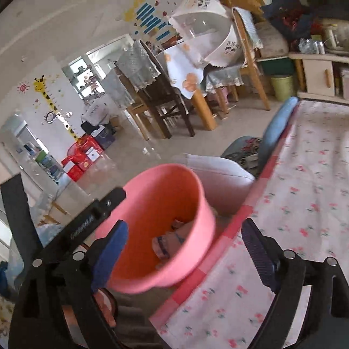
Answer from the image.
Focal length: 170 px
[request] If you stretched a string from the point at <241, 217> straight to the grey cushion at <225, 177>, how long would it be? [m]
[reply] About 0.09 metres
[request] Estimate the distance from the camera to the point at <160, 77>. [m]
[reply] About 1.09 metres
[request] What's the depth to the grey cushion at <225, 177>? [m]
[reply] About 0.28 metres
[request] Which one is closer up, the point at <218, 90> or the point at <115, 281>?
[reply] The point at <115, 281>
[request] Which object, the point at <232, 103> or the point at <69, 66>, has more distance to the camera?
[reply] The point at <69, 66>
